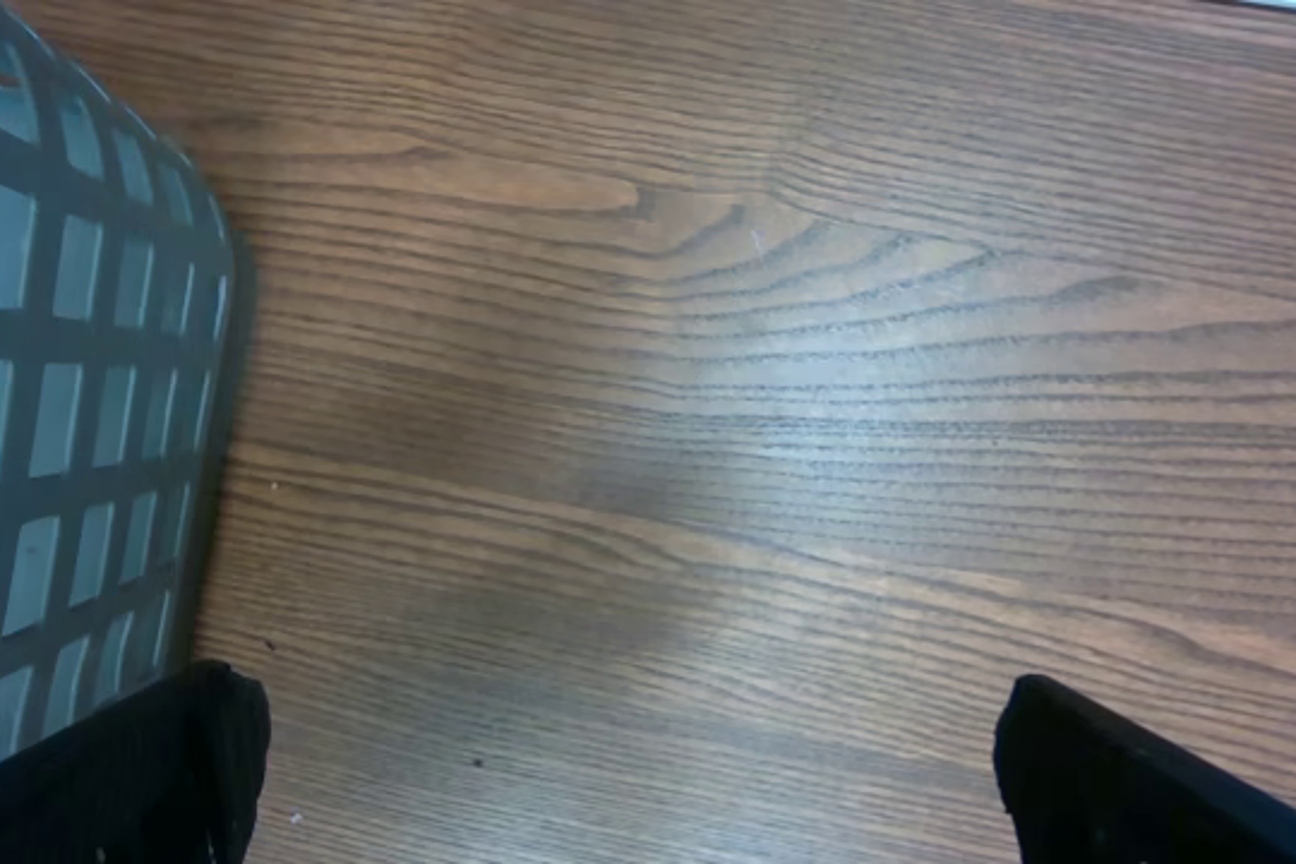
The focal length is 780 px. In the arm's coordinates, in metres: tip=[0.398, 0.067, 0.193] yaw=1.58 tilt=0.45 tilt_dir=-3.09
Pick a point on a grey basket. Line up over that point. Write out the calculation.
Grey basket: at (49, 291)
Spot straight below the gripper: (628, 522)
Gap right in the picture ≈ -0.123 m
Gap up in the picture ≈ 0.063 m
Picture right, in the arm's axes = (cos(yaw), sin(yaw)) = (cos(1.58), sin(1.58)) = (-0.009, 1.000)
Picture up, in the arm's axes = (-sin(yaw), cos(yaw)) = (-1.000, -0.009)
Move = gap right × picture right + gap up × picture up = -0.123 × (-0.009, 1.000) + 0.063 × (-1.000, -0.009) = (-0.062, -0.124) m
Target = tip + move = (0.398, 0.067) + (-0.062, -0.124) = (0.336, -0.057) m
Length of the move = √((-0.062)² + (-0.124)²) = 0.139 m
Lined up before the move (within 0.02 m)? 0.139 ≥ 0.02, so no
